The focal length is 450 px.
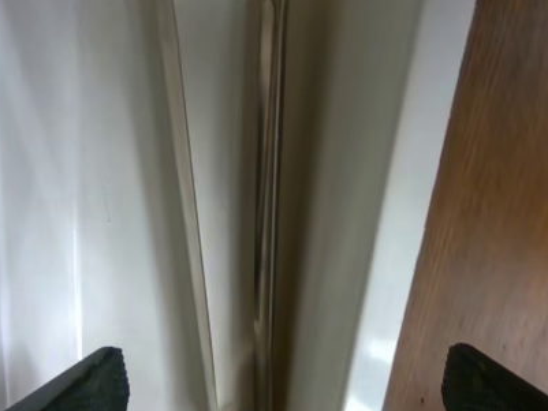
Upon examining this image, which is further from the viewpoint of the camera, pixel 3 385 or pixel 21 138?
pixel 3 385

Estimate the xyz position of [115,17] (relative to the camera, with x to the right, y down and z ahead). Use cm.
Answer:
(-4.6, -5.5, 13.1)

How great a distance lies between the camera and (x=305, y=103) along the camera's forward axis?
146 mm

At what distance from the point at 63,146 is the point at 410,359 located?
0.590ft

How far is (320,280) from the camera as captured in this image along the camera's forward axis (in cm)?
15.4

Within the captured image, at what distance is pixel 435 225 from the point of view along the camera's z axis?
19.5cm

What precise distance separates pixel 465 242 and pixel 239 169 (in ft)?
0.38

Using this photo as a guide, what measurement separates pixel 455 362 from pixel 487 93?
13.3cm

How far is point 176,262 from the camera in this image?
160 mm

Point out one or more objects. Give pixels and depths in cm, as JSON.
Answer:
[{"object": "container wall", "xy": [396, 241], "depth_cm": 12.6}]

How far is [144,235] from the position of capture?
0.15m

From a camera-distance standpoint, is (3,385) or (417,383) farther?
(417,383)

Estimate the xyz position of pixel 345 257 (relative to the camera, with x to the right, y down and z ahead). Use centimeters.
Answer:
(2.3, 1.7, 14.1)

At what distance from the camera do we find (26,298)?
14.9 cm

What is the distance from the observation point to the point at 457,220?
19.8cm

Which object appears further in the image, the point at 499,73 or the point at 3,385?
the point at 499,73

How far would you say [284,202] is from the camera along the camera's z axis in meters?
0.16

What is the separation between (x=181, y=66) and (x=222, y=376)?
4.67 inches
